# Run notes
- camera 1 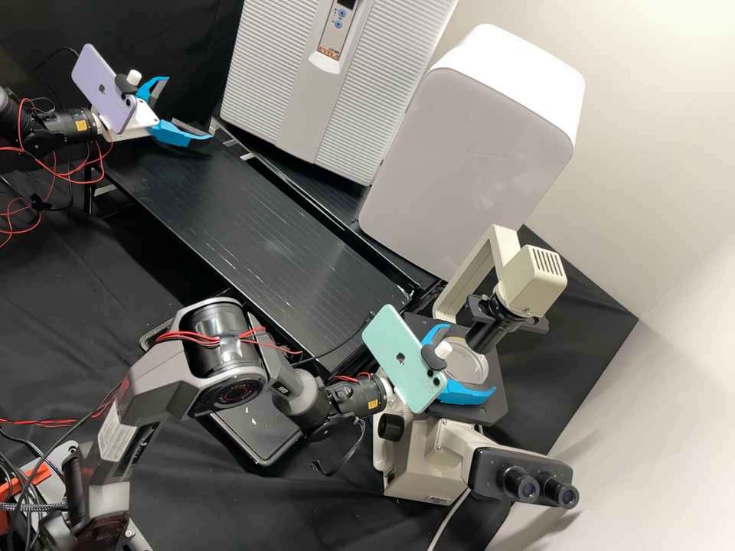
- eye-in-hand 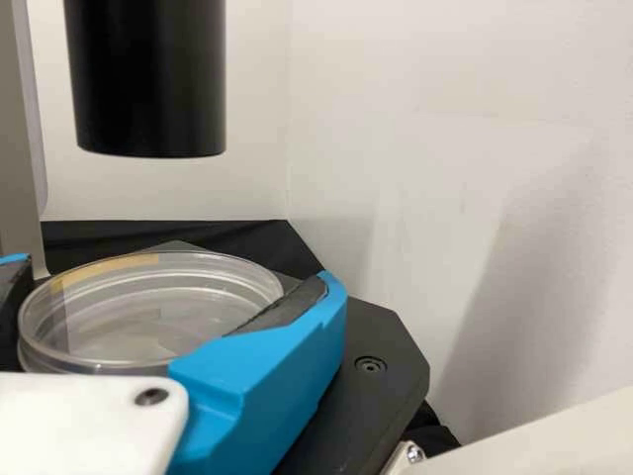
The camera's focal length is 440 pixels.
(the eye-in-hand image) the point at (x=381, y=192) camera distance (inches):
19
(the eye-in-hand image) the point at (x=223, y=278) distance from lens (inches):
8
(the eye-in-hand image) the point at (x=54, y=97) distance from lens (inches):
29
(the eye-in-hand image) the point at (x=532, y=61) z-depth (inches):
11
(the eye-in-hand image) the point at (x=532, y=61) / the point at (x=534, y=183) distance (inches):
3
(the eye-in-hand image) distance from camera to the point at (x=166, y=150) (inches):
5
